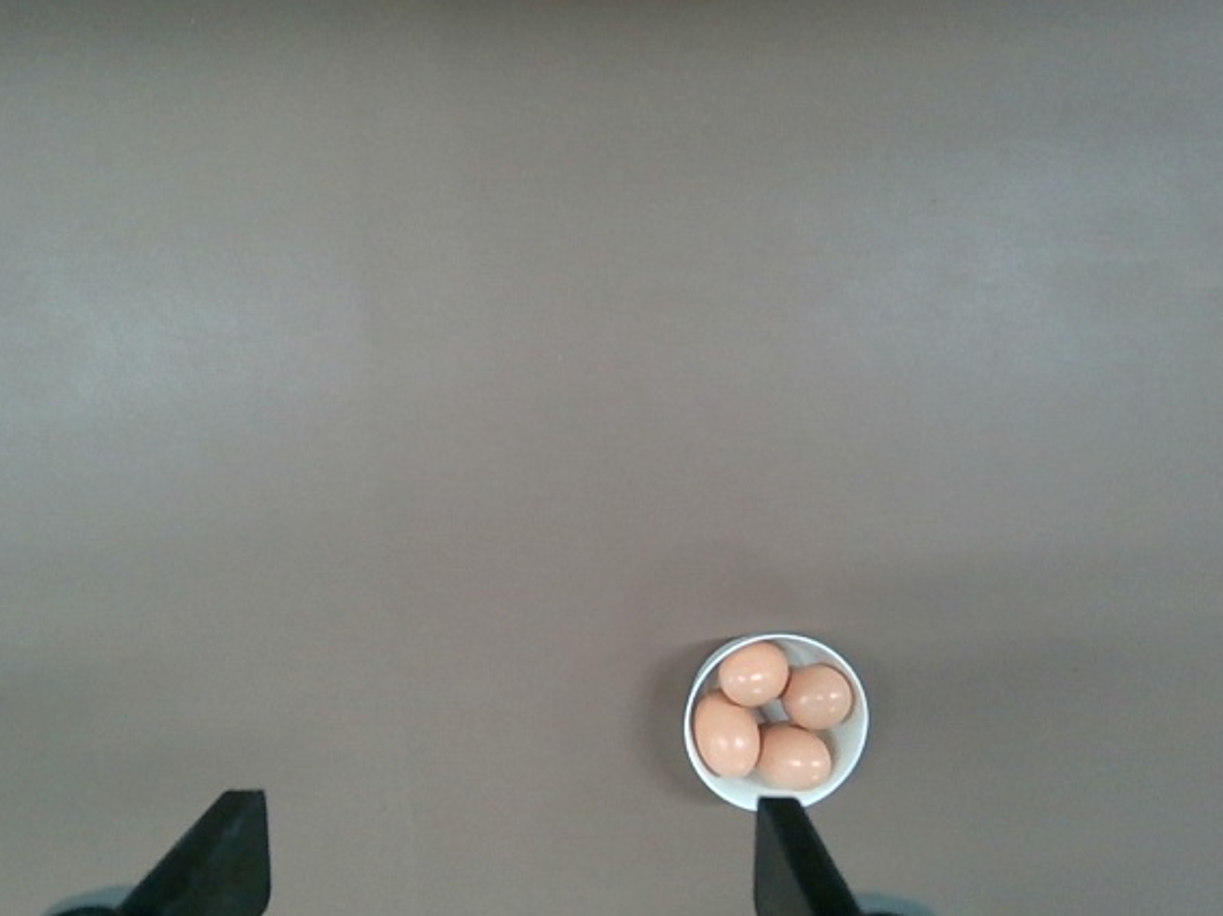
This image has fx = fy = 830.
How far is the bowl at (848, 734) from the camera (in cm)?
52.8
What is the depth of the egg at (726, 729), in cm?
51.7
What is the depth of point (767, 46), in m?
0.52
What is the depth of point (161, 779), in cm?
56.5
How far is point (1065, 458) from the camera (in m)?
0.56
